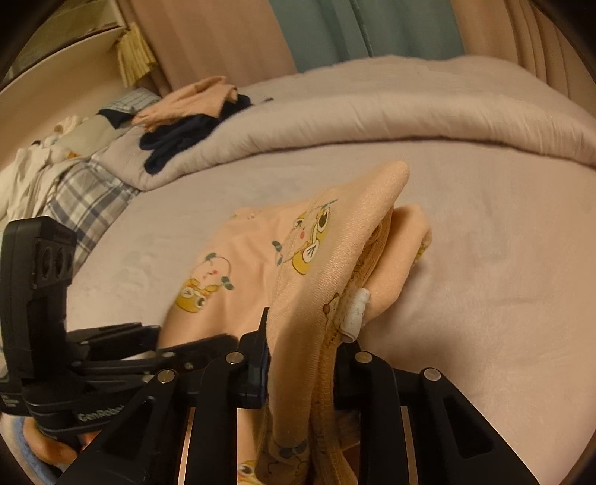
Operator: Of the surface at [286, 87] and the surface at [341, 302], which one is farther from the camera?
Robot: the surface at [286, 87]
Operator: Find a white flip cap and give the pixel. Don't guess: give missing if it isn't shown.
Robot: missing
Operator: Guess how far the small white tag is from the lens. Answer in cm. Don't guess: give missing if it isn't shown.
Robot: 9.4 cm
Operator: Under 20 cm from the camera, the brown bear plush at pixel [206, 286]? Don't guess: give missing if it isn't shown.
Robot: missing
Operator: I want to know how far the garment at pixel [260, 254] is from the camera. Answer in cm. Don't guess: give missing if it isn't shown.
Robot: 16.6 cm
